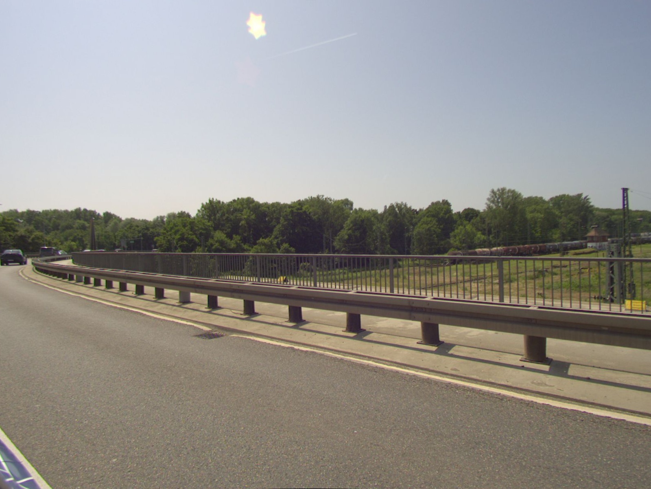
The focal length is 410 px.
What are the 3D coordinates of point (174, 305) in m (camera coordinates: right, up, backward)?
(-3.77, -1.46, -9.99)

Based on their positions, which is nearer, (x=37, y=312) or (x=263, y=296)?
(x=263, y=296)

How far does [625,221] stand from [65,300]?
57.5 metres

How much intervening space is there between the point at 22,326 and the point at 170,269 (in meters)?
8.37

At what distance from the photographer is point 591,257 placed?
22.0 feet

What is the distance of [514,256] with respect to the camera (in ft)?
24.6

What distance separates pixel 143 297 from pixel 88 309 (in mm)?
1472

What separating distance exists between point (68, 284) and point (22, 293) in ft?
6.16

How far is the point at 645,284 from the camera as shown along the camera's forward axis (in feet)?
20.8

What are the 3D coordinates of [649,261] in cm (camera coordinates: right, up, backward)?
(491, -24, -633)

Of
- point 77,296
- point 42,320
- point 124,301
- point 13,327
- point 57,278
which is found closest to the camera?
point 13,327

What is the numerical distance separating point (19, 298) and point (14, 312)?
3785mm

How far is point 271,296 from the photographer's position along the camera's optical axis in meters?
7.29

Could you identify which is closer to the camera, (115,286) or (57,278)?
(115,286)

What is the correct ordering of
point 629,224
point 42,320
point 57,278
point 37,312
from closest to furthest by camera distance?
1. point 42,320
2. point 37,312
3. point 57,278
4. point 629,224

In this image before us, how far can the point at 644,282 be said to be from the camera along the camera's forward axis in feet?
20.7

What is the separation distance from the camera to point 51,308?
34.4 feet

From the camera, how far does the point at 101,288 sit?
14.4 meters

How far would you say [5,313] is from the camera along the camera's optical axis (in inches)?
377

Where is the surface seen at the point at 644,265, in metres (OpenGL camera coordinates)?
(4.81, -0.31, -6.29)

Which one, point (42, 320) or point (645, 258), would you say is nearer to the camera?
point (645, 258)

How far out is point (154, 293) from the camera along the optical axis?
35.7 feet

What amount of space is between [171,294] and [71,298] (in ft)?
11.9
